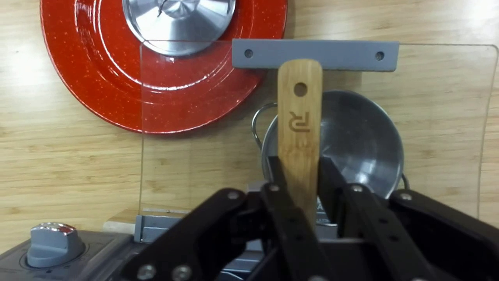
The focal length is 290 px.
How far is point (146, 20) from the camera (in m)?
0.303
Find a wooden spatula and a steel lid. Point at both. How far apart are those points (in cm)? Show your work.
Wooden spatula: at (300, 71), depth ≈ 15.5 cm
Steel lid: at (191, 22), depth ≈ 30.0 cm
Difference across the image ≈ 12.4 cm
Depth difference = 30.0 - 15.5 = 14.5 cm
Distance = √(difference across the image² + depth difference²) = √(12.4² + 14.5²) = 19.1 cm
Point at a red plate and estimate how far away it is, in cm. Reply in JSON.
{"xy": [92, 43], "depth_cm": 30.8}
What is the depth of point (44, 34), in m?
0.297
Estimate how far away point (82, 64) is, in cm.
30.1
